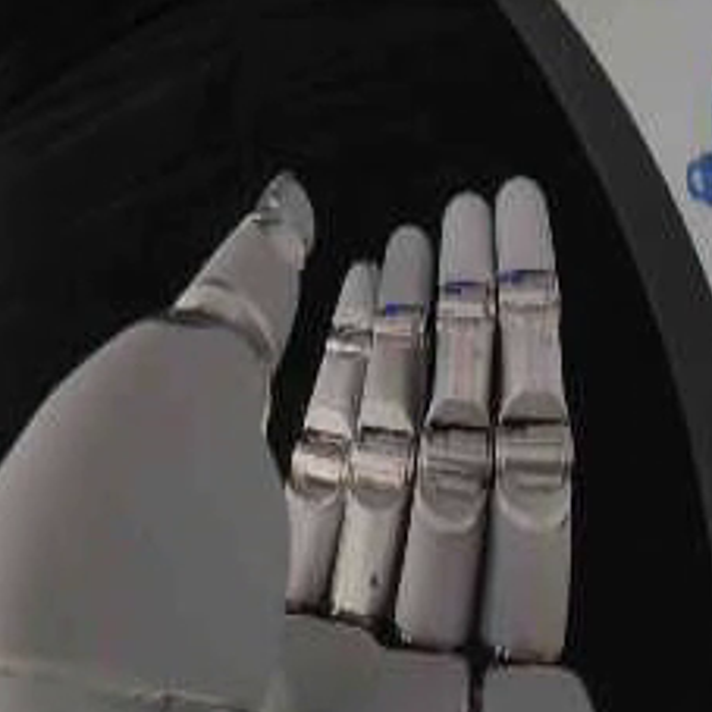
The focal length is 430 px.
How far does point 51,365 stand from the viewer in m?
0.70

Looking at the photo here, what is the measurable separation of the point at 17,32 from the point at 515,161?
1.48 metres

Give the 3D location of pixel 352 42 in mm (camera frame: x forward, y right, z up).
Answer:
(851, 18, 548)

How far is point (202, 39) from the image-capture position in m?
0.93

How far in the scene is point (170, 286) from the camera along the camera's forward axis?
718 mm

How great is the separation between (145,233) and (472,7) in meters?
0.82

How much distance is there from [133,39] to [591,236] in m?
1.22

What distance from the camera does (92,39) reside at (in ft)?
3.30

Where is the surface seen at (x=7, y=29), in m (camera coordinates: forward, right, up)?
(0.902, -1.060, 0.884)

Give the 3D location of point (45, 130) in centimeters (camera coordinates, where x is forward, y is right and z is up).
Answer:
(94.7, -87.4, 55.2)

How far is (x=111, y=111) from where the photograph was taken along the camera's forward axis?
2.985ft

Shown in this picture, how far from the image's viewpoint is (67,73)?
101.3cm

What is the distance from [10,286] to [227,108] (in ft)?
2.06

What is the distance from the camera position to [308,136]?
78.4 cm

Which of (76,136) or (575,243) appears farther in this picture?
(76,136)

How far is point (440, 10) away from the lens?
0.85 meters

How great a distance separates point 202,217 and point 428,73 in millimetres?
508

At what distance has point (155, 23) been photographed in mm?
997

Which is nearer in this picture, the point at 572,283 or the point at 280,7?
the point at 572,283

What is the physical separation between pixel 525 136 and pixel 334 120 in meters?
0.36
